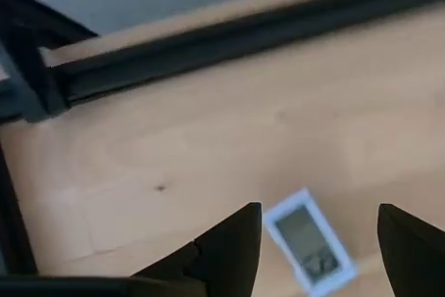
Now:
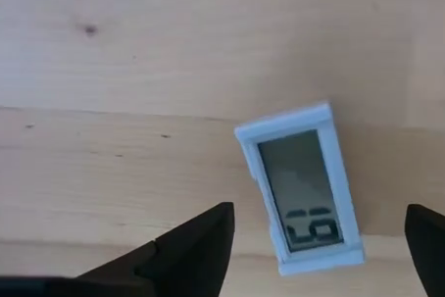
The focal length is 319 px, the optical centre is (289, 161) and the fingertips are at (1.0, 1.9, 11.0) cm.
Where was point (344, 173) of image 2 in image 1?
[328, 225]
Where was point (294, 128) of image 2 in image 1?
[291, 207]
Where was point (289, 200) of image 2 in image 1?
[302, 250]
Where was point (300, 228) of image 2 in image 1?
[314, 266]
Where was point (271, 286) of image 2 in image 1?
out of view
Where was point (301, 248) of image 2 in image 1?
[316, 278]
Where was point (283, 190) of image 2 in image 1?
[296, 245]
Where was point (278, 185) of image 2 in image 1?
[293, 242]
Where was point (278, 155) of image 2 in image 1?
[288, 224]
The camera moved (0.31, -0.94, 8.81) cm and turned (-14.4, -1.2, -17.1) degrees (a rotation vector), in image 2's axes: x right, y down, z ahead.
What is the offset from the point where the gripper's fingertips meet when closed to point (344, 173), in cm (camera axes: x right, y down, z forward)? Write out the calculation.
In image 1: (328, 225)
Lens distortion: small
With the camera's turn undone = (328, 225) rotated by (14.4, 1.2, 17.1) degrees = (325, 155)
Shift in x = 325 - 344 = -19 px
Pixels from centre = 325 - 289 = 36 px
Depth = (focal length * move right - pixels from centre * move ahead) / shift = (319 * 0.31 - 36 * 8.81) / (-19) = (98.89 - 317.16) / (-19) = -218.27 / (-19) = 11.5 cm
Right of the camera = (x - centre x) * depth / focal length = (344 - 289) * 11.5 / 319 = 2.0 cm
Down from the camera = (y - centre y) * depth / focal length = (173 - 161) * 11.5 / 319 = 0.4 cm
From the fingertips = (right, down, depth) - fingertips = (2.0, 0.4, 11.5) - (1.0, 1.9, 11.0) = (1.0, -1.5, 0.5) cm
Would closing now pinch that exact spot? maybe
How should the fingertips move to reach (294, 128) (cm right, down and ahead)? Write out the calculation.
In image 1: (291, 207)
Lens distortion: small
With the camera's turn undone = (291, 207) rotated by (14.4, 1.2, 17.1) degrees = (296, 127)
Shift in x = 296 - 294 = 2 px, too small to triangulate
Depth ~ 11.5 cm
Right of the camera = (x - centre x) * depth / focal length = (294 - 289) * 11.5 / 319 = 0.2 cm
Down from the camera = (y - centre y) * depth / focal length = (128 - 161) * 11.5 / 319 = -1.2 cm
From the fingertips = (right, down, depth) - fingertips = (0.2, -1.2, 11.5) - (1.0, 1.9, 11.0) = (-0.8, -3.1, 0.5) cm
Would closing now pinch that exact spot? no
